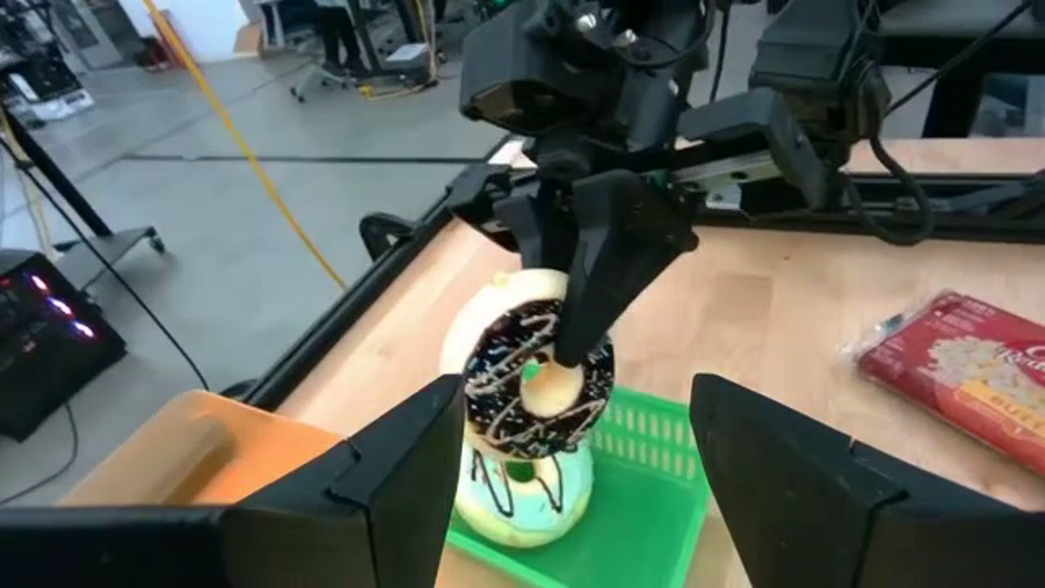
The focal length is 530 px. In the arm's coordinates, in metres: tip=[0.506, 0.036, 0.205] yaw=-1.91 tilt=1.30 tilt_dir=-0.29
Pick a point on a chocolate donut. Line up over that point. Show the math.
Chocolate donut: at (528, 435)
Spot straight below the gripper: below the picture
Gap right in the picture ≈ -0.026 m
Gap up in the picture ≈ 0.066 m
Picture right, in the arm's axes = (cos(yaw), sin(yaw)) = (cos(-1.91), sin(-1.91)) = (-0.333, -0.943)
Picture up, in the arm's axes = (-sin(yaw), cos(yaw)) = (0.943, -0.333)
Move = gap right · picture right + gap up · picture up = -0.026 · (-0.333, -0.943) + 0.066 · (0.943, -0.333) = (0.071, 0.003) m
Target = tip + move = (0.506, 0.036) + (0.071, 0.003) = (0.577, 0.039) m
Length of the move = √(0.071² + 0.003²) = 0.071 m
Lined up before moving (within 0.02 m)? 0.071 ≥ 0.02, so no
